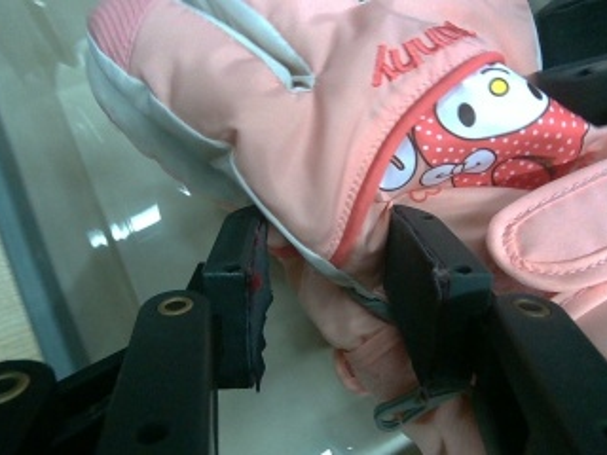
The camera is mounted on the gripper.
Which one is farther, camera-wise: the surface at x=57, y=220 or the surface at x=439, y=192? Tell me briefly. the surface at x=57, y=220
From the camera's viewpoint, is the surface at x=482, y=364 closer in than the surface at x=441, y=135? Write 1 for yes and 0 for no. 1
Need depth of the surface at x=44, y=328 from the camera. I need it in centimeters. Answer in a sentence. I'd estimate 15.1 cm.
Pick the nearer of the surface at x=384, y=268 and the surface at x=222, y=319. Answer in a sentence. The surface at x=222, y=319 is nearer.
